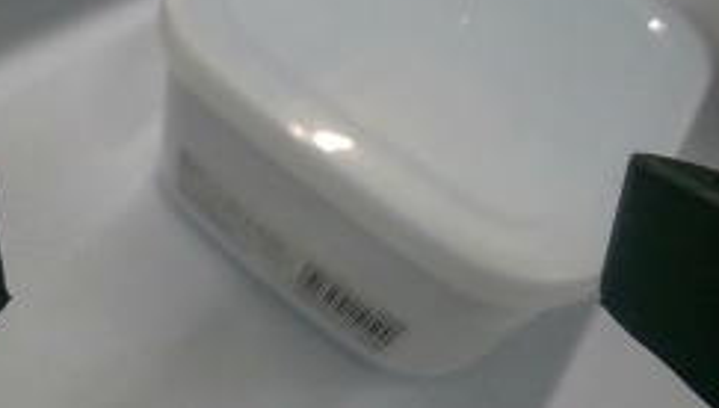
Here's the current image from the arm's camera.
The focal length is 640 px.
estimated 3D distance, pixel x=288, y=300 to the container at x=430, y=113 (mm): 62
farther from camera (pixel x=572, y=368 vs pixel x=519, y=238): pixel x=572, y=368
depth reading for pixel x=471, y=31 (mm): 161
